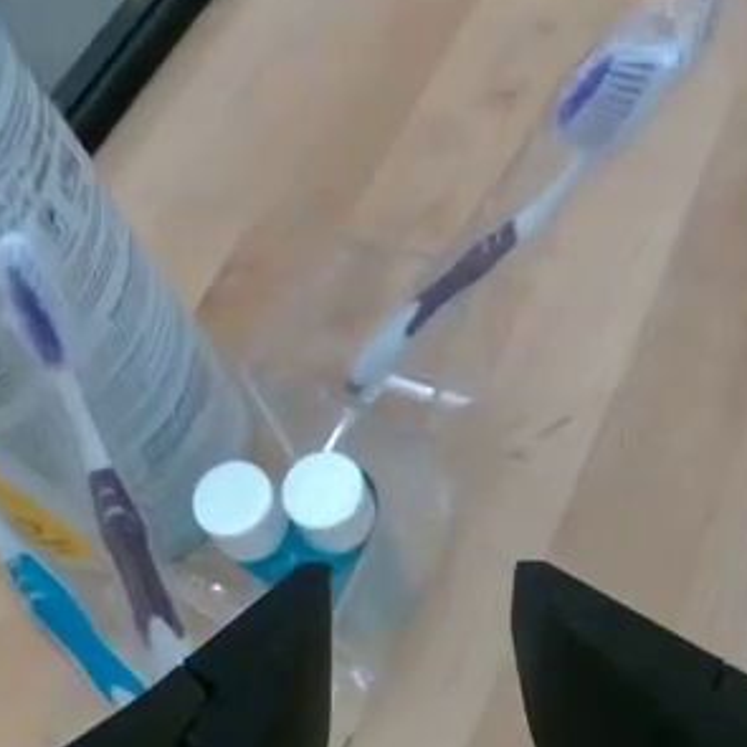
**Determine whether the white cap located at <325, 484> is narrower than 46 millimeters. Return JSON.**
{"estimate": true}

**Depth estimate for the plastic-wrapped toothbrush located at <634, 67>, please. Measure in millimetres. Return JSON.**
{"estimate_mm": 169}

